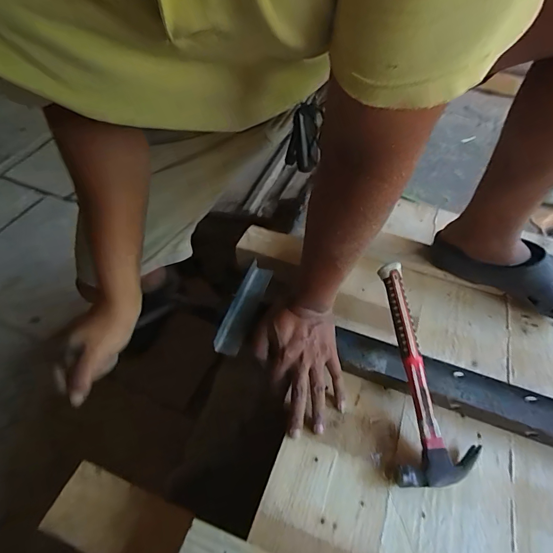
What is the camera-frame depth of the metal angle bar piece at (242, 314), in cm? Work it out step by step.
Opposite edges: (263, 269), (222, 354)
Real size across the line of sight ≈ 13.6 cm
Size in the image = √((263 − 222)² + (354 − 269)²) = 94 px
Focal length ≈ 380 px
Distance = focal length × real size / size in the image = 380 × 13.6 / 94 = 55.0 cm
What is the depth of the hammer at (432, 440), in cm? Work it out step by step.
Opposite edges: (400, 263), (419, 487)
Real size across the line of sight ≈ 28.3 cm
Size in the image = √((419 − 400)² + (487 − 263)²) = 225 px
Distance = focal length × real size / size in the image = 380 × 28.3 / 225 = 47.8 cm
